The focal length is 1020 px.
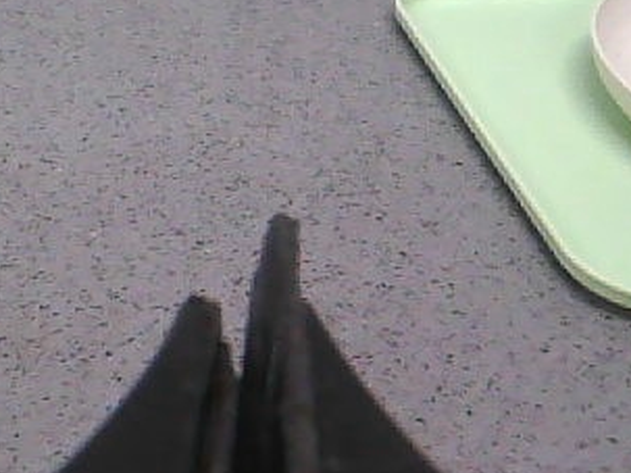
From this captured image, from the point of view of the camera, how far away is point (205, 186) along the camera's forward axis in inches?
16.44

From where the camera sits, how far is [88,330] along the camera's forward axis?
0.348 meters

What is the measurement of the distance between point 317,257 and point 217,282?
0.041 m

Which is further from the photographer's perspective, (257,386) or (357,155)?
(357,155)

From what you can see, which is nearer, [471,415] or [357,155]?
[471,415]

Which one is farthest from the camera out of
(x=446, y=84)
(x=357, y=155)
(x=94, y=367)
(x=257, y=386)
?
(x=446, y=84)

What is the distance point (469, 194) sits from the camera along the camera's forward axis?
43.3 centimetres

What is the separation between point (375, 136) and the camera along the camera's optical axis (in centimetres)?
46.1

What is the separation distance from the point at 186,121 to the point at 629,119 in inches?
8.25

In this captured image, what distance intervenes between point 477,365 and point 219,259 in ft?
0.330

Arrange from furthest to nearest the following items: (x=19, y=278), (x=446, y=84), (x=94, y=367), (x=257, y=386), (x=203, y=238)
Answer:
(x=446, y=84) > (x=203, y=238) > (x=19, y=278) > (x=94, y=367) > (x=257, y=386)

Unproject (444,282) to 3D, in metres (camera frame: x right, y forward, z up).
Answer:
(0.048, 0.387, -0.017)

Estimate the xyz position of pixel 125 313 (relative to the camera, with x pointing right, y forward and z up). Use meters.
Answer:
(-0.066, 0.357, -0.027)

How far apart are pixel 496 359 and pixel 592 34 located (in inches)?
7.73

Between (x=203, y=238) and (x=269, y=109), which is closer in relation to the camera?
(x=203, y=238)

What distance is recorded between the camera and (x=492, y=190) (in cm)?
43.7

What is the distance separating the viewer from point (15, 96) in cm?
45.6

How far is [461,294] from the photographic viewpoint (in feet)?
1.257

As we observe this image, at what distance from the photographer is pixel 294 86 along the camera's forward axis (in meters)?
0.489

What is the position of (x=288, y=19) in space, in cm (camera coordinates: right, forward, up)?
(-1.4, 54.4, 11.7)

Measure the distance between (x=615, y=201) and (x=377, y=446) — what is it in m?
0.368

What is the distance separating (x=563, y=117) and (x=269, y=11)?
16.9cm

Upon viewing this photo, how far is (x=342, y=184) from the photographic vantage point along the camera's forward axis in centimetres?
42.9
